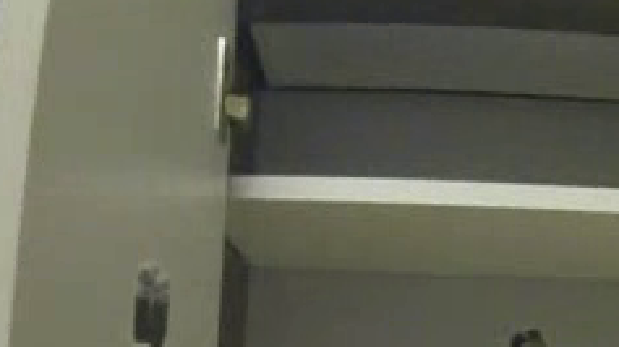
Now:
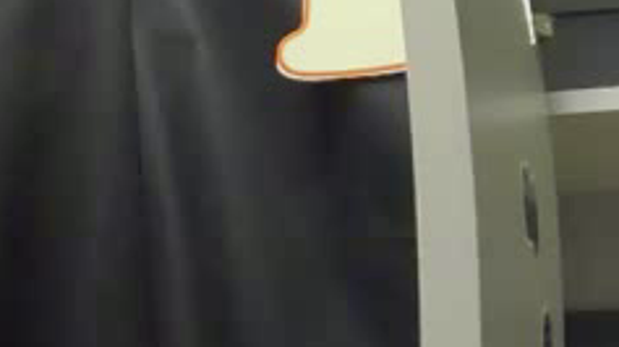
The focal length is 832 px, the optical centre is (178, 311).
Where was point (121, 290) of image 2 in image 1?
out of view
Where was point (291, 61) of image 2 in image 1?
hidden
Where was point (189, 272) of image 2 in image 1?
out of view
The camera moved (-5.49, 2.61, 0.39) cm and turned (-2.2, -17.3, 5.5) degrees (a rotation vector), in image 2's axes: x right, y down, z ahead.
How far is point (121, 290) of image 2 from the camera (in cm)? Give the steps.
Same point in image 1: out of view, so can't triangulate
Depth by eye ≈ 87.2 cm
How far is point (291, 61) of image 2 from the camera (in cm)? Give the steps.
Same point in image 1: hidden, so can't triangulate
Depth by eye ≈ 83.3 cm
